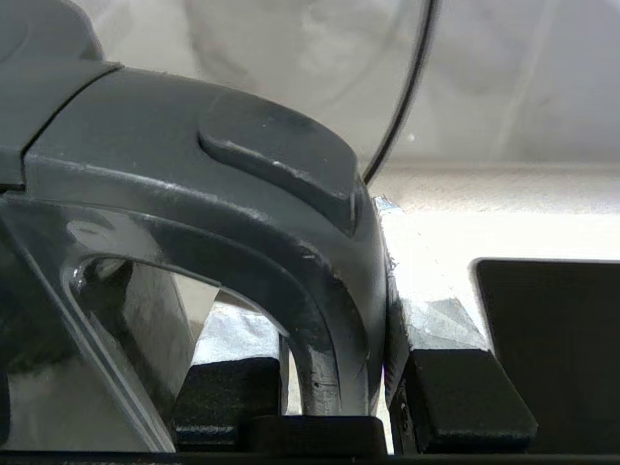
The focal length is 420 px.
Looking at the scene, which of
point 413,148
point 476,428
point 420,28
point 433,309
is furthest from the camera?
point 413,148

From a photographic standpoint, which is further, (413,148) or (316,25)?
(413,148)

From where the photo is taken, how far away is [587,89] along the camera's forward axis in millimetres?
305

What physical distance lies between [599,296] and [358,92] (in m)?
0.229

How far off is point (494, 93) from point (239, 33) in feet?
0.606

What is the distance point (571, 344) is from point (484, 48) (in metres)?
0.206

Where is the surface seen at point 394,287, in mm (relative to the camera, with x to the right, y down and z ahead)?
(19, 12, 95)

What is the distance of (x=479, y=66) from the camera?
11.59 inches

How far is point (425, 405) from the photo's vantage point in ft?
0.234

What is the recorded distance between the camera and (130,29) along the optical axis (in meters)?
0.280

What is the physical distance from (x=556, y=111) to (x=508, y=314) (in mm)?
154

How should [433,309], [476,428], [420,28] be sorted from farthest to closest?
[420,28] → [433,309] → [476,428]

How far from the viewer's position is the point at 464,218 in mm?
368

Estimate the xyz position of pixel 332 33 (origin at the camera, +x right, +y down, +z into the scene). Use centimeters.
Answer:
(1.4, -13.2, 28.0)

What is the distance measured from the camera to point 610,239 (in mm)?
348

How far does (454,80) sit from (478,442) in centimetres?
28.4

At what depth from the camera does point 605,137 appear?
33.5cm

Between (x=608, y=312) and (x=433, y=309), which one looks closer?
(x=433, y=309)

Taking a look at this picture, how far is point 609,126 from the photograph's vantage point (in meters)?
0.327

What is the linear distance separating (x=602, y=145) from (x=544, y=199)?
56mm

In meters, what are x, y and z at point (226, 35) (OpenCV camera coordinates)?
(-0.057, -0.132, 0.281)

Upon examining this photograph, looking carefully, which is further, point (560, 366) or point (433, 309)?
point (560, 366)

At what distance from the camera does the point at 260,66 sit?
297mm
